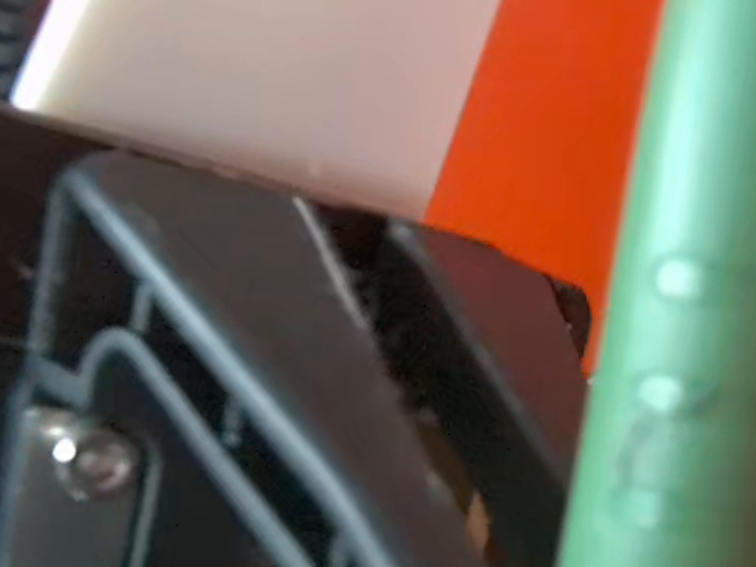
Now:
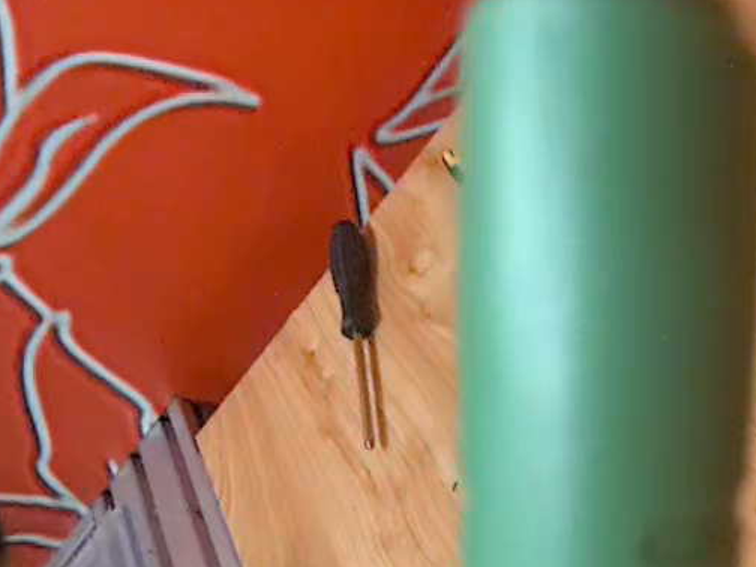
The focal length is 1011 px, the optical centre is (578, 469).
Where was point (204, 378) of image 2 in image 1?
hidden
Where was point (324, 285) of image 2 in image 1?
hidden
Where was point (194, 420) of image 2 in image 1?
out of view
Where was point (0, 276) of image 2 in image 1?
hidden
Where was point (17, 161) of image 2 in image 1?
hidden
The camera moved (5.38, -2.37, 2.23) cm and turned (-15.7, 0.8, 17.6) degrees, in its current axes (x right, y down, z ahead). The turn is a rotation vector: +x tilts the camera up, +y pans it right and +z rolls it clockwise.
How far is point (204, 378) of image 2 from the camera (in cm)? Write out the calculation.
In image 1: hidden, so can't triangulate
Estimated depth ~ 62.7 cm
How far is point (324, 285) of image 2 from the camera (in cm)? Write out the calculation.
In image 1: hidden, so can't triangulate
Estimated depth ~ 56.5 cm
